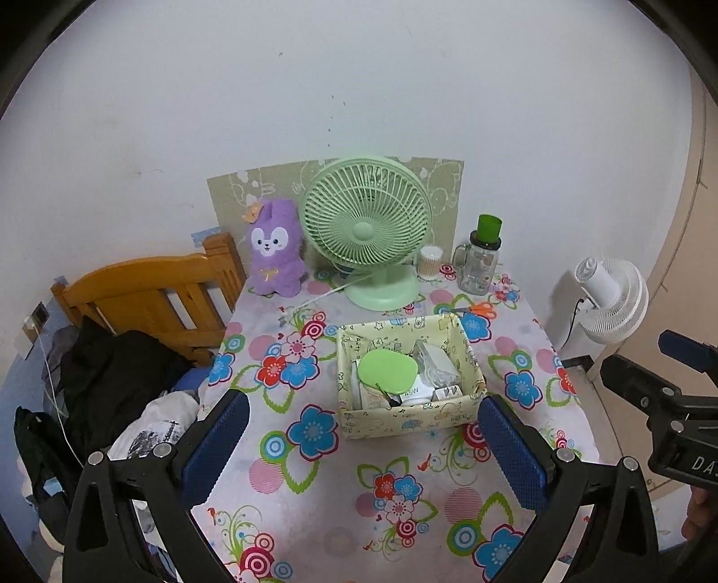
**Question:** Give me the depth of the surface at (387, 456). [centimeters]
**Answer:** approx. 37.6 centimetres

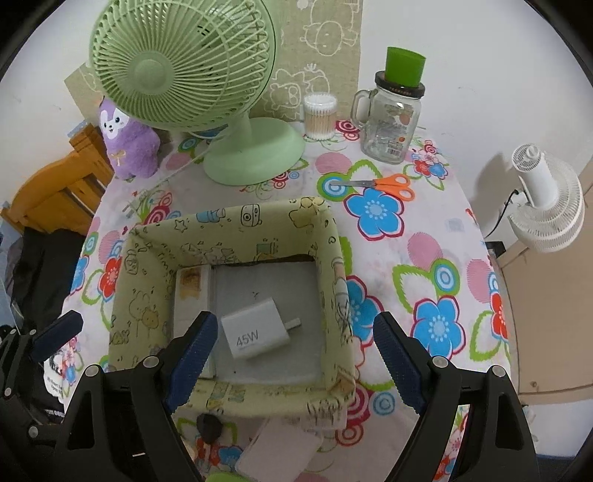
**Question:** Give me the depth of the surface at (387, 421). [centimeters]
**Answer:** approx. 18.0 centimetres

